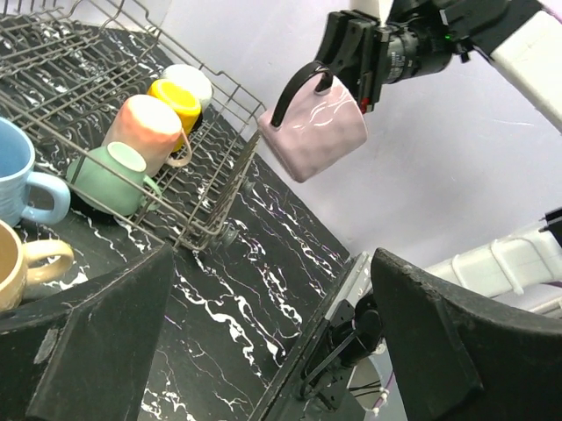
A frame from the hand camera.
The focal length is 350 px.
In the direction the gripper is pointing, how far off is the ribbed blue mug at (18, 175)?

Close to 5.5 in.

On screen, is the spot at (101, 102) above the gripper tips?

Yes.

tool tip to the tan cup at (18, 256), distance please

Looks like 9.0 in.

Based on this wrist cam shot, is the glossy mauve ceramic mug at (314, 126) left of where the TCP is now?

No.

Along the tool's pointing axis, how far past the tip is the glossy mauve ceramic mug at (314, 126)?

7.6 in or so.

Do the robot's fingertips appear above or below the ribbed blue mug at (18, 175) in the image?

In the image, the robot's fingertips are below the ribbed blue mug at (18, 175).

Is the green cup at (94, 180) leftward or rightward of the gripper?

Left.

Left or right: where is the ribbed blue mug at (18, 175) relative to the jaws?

Should be left.

